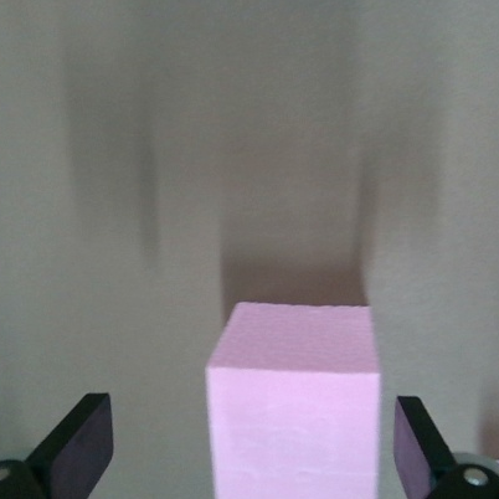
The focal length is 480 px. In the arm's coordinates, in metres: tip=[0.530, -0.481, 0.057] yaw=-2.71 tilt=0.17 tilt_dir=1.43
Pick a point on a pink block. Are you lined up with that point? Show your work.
Pink block: at (294, 381)
Where the gripper would land: (254, 417)
Offset right in the picture ≈ 0.014 m
Offset up in the picture ≈ 0.014 m
Picture right, in the arm's axes = (cos(yaw), sin(yaw)) = (cos(-2.71), sin(-2.71)) = (-0.908, -0.418)
Picture up, in the arm's axes = (-sin(yaw), cos(yaw)) = (0.418, -0.908)
Move = offset right × picture right + offset up × picture up = 0.014 × (-0.908, -0.418) + 0.014 × (0.418, -0.908) = (-0.007, -0.019) m
Target = tip + move = (0.530, -0.481) + (-0.007, -0.019) = (0.523, -0.500) m
Length of the move = √((-0.007)² + (-0.019)²) = 0.02025 m
Lined up (within 0.02 m)? 0.02025 ≥ 0.02, so no
